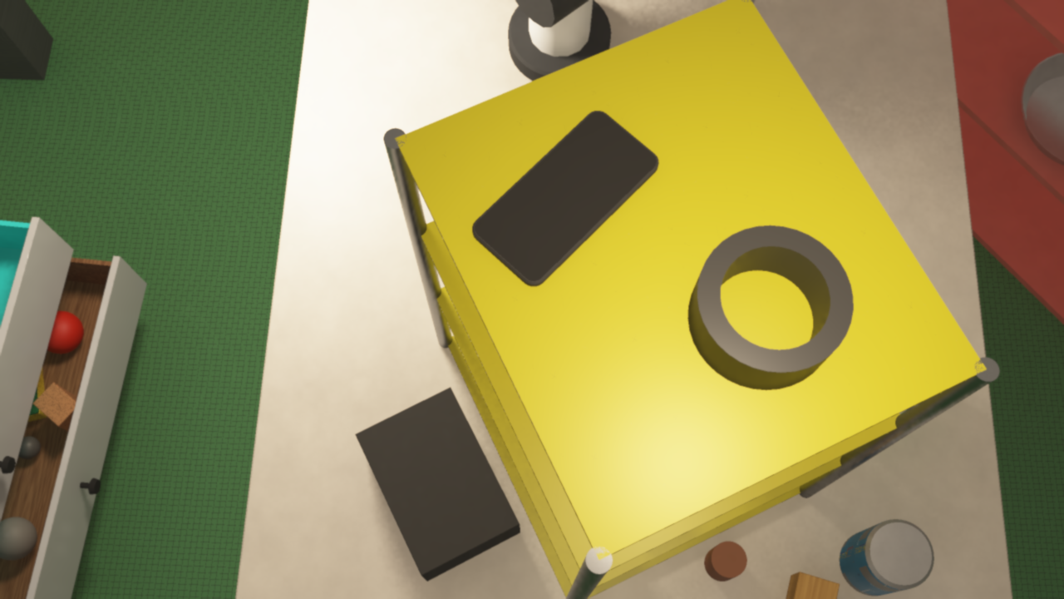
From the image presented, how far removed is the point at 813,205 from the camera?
81.4 cm

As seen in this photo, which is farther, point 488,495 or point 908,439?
point 908,439

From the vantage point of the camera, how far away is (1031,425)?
203.8 cm

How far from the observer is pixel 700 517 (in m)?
0.910

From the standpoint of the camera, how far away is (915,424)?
0.904 metres

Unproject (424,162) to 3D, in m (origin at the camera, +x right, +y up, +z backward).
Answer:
(-0.083, 0.106, -0.825)

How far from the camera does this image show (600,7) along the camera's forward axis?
4.794ft

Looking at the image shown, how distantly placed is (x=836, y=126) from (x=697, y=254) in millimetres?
728

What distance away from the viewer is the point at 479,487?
1.201m

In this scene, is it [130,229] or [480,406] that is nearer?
[480,406]

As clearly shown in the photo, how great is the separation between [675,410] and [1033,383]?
61.83 inches

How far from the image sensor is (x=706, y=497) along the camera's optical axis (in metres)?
0.740

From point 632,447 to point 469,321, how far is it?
26.5cm

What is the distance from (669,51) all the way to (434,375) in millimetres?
596

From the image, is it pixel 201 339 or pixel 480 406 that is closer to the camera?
pixel 480 406

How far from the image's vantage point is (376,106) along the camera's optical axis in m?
1.448

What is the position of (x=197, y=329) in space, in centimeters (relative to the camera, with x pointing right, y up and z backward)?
(-65.8, -5.8, -209.9)
